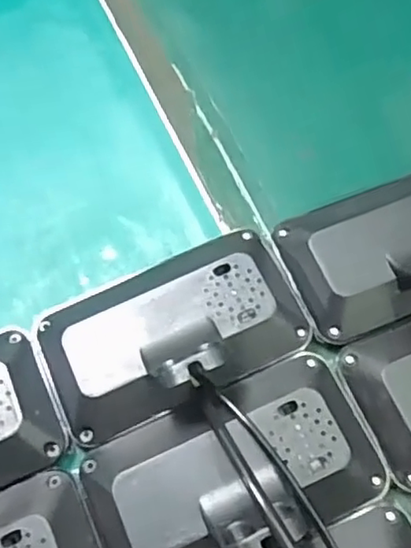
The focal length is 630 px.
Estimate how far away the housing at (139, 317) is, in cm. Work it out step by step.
Edge pixels: (55, 391), (286, 282)
Physical size ≈ 15.4 cm
Size in the image = √((286 - 55)² + (391 - 282)²) = 255 px
Depth = focal length × physical size / size in the image = 630 × 15.4 / 255 = 38.0 cm
